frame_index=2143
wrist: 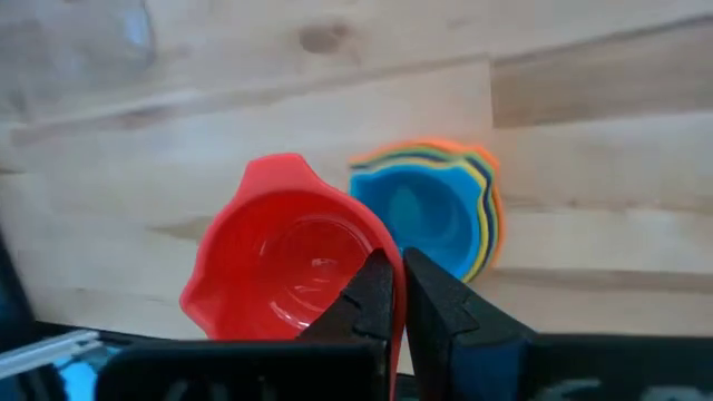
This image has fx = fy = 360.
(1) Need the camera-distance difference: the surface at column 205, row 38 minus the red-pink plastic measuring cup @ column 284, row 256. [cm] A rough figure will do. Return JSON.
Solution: {"answer_cm": 13}
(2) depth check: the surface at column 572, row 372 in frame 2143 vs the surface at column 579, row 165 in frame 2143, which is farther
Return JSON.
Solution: {"answer": "surface at column 579, row 165 in frame 2143"}
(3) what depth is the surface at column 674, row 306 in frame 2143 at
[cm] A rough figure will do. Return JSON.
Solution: {"answer_cm": 21}
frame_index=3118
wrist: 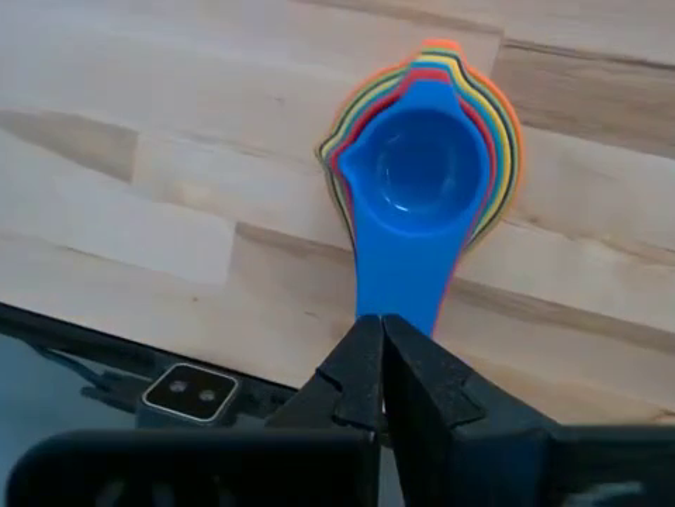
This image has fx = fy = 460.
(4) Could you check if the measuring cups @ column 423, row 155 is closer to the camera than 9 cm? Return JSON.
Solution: {"answer": false}
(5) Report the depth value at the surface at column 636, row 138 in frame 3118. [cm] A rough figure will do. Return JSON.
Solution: {"answer_cm": 23}
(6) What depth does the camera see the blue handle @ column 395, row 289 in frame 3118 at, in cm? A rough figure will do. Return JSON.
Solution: {"answer_cm": 19}
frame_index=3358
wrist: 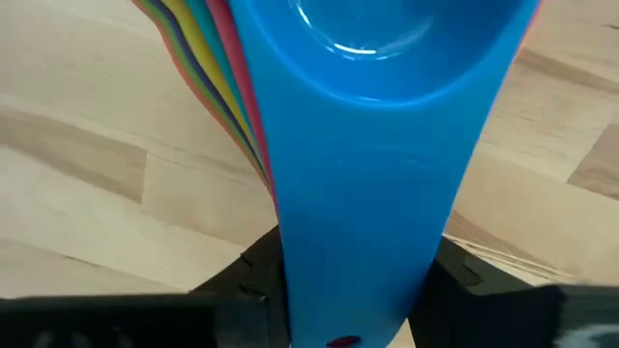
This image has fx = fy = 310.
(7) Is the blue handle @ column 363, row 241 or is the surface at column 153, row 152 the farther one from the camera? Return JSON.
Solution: {"answer": "surface at column 153, row 152"}
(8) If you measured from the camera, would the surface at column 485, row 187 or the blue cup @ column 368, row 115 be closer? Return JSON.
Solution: {"answer": "blue cup @ column 368, row 115"}
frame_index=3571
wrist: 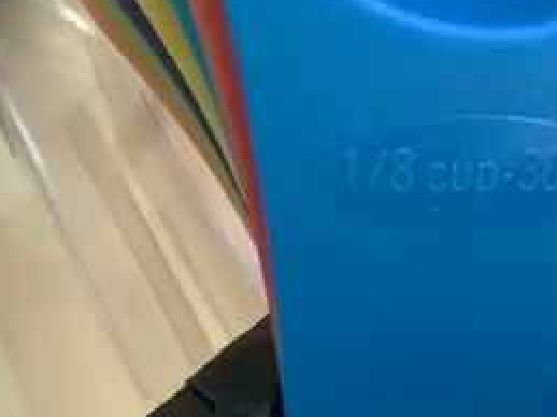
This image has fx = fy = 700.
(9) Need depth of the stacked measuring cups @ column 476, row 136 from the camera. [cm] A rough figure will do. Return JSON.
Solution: {"answer_cm": 6}
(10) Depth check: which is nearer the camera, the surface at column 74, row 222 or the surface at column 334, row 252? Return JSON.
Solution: {"answer": "surface at column 334, row 252"}
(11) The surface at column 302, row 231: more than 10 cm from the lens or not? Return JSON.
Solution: {"answer": false}
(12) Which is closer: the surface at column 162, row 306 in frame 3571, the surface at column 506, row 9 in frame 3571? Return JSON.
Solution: {"answer": "surface at column 506, row 9 in frame 3571"}
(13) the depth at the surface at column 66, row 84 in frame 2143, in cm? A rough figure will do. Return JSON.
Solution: {"answer_cm": 32}
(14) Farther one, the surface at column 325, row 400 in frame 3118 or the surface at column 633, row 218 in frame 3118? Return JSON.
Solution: {"answer": "surface at column 633, row 218 in frame 3118"}
